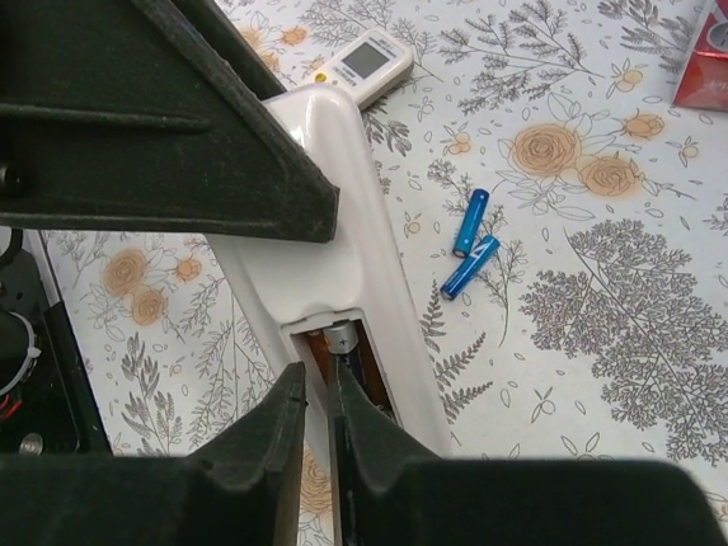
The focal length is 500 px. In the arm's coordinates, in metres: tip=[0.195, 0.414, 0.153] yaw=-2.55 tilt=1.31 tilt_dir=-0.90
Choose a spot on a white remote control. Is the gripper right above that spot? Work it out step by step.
White remote control: pixel (374, 62)
Where the gripper would land: (317, 374)
Error right in the image ~ 0.004 m
Error up in the image ~ 0.257 m
Image right, in the arm's axes = (cos(yaw), sin(yaw)) = (cos(-2.55), sin(-2.55)) = (-0.830, -0.558)
Image up, in the arm's axes = (-sin(yaw), cos(yaw)) = (0.558, -0.830)
Move = error right * image right + error up * image up = 0.004 * (-0.830, -0.558) + 0.257 * (0.558, -0.830) = (0.140, -0.216) m
New position = tip + move = (0.195, 0.414) + (0.140, -0.216) = (0.335, 0.198) m
Length of the move = sqrt(0.140**2 + (-0.216)**2) = 0.257 m
Lined up (within 0.02 m)? 0.257 >= 0.02, so no
